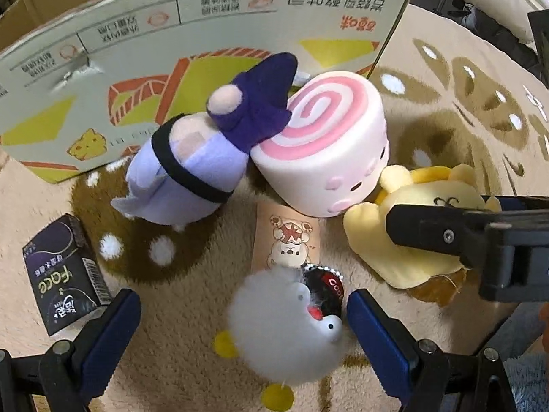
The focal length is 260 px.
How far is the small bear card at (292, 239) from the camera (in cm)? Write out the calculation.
Actual span: about 4.0 cm
Edge pixels: (254, 235), (320, 242)
Apparent span = sqrt((320 - 254)^2 + (242 - 235)^2) = 66 px
Distance = focal length * actual span / apparent span = 260 * 4.0 / 66 = 15.8 cm
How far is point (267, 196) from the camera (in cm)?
16.1
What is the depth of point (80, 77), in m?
0.088
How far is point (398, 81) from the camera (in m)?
0.197
